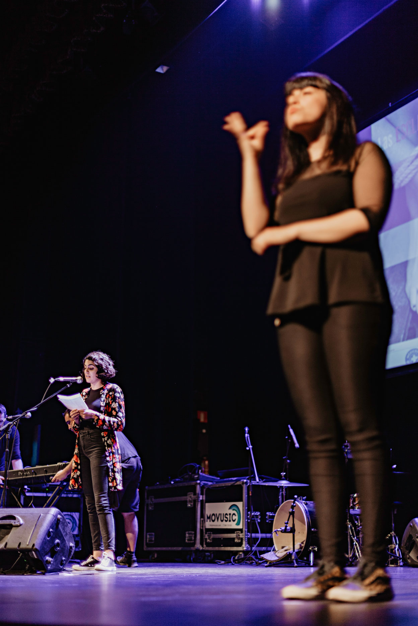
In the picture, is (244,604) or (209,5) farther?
(209,5)

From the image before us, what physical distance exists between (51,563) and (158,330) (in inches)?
171

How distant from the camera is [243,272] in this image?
7797mm

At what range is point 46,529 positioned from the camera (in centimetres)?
360

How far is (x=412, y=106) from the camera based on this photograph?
210 inches

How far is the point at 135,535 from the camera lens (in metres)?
4.61

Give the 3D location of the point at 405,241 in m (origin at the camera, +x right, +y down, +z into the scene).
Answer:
(1.72, -0.63, 5.25)

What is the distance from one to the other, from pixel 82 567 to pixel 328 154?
3014 mm

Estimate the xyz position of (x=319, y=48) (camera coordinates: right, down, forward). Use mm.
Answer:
(1219, -2928, 6629)

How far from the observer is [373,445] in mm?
1329

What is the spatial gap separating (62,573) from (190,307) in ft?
15.9

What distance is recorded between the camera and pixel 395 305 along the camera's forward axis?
5.31 m

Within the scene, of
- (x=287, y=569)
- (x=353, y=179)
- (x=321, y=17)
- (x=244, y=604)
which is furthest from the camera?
(x=321, y=17)

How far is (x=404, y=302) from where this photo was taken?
5.18 metres

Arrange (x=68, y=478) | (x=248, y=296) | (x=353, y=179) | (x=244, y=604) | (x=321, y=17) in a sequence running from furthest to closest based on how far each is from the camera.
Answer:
1. (x=248, y=296)
2. (x=321, y=17)
3. (x=68, y=478)
4. (x=353, y=179)
5. (x=244, y=604)

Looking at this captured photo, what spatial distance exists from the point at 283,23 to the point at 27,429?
5356 millimetres

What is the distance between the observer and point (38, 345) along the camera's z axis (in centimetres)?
719

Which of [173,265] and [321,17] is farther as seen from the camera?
[173,265]

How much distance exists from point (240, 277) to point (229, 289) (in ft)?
0.69

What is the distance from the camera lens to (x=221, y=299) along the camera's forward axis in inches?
312

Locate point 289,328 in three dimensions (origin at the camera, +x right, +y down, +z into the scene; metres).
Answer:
(0.19, 0.04, 1.44)

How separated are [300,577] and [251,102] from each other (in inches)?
231
